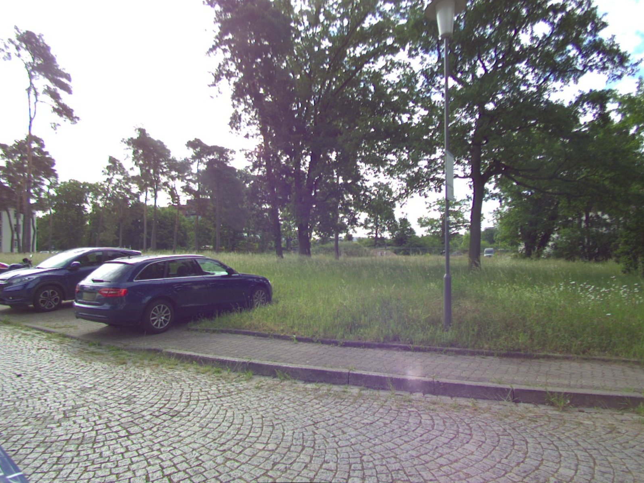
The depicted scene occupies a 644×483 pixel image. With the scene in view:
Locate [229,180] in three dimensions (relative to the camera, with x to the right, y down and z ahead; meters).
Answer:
(-14.67, -9.40, 62.69)

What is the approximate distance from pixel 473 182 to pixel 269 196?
14.1 meters

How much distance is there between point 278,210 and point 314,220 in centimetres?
552

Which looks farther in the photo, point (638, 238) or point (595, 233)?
point (595, 233)

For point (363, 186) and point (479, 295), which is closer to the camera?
point (479, 295)

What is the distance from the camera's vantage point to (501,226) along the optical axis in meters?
46.0

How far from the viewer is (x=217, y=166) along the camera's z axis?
69.0 m

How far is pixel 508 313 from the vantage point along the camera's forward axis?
6.66 meters

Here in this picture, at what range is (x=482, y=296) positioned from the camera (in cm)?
776

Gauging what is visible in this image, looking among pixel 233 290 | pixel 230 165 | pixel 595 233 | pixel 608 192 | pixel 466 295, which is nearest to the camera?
pixel 466 295

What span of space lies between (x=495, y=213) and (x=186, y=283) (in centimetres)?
4378

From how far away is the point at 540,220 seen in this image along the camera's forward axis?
43.0 m

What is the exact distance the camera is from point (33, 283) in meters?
9.61

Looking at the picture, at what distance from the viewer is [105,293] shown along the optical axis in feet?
22.5

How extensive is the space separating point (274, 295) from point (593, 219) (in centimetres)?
4035

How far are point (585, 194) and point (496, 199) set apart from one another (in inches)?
1045

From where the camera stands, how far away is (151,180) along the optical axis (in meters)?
59.8

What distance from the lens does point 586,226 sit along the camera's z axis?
40907mm

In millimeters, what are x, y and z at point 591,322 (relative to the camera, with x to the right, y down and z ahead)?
(4045, 1188, 6294)

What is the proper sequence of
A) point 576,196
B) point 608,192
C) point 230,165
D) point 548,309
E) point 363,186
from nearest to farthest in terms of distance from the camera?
point 548,309
point 608,192
point 576,196
point 363,186
point 230,165

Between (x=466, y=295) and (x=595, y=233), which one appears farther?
(x=595, y=233)

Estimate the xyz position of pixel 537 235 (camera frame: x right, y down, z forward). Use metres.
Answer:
(23.33, -0.63, 45.14)

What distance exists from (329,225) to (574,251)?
24178 mm
